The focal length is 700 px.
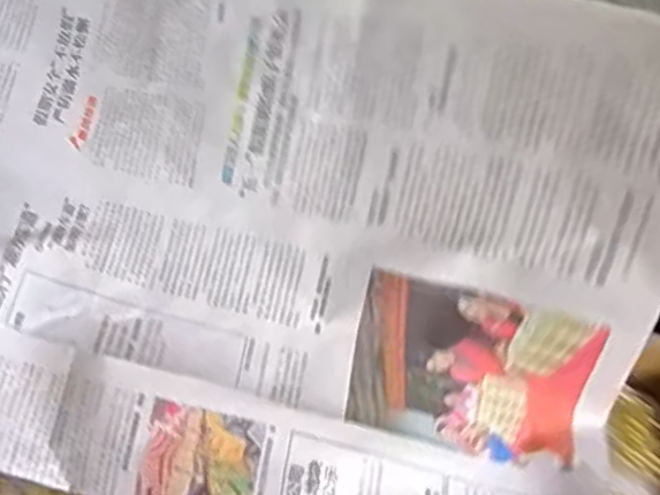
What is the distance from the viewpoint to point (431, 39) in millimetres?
354

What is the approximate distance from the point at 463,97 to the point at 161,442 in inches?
8.72

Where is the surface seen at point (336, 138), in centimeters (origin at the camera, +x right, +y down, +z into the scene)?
(0.1, -5.7, 38.0)

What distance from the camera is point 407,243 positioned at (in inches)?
14.87

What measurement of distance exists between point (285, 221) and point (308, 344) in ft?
0.227

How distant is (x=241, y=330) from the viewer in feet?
1.255

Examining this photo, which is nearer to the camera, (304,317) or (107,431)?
(107,431)

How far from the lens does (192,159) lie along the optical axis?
15.45 inches

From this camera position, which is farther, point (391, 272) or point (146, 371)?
point (391, 272)

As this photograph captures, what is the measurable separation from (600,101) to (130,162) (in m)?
0.238

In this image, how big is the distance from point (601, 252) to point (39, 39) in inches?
12.70

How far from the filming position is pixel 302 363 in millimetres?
382

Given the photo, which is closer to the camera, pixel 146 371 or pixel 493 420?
pixel 146 371

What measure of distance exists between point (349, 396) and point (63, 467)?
0.499ft

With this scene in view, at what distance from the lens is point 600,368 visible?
0.375m

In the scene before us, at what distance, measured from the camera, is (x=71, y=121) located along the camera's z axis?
394mm

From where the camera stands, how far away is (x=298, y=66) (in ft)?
1.231

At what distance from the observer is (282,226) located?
0.394 metres

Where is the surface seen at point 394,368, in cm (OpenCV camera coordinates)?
(3.1, 6.5, 38.6)

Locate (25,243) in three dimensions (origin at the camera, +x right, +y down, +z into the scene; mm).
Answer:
(-167, -2, 359)

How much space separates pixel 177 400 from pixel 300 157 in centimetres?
14.6
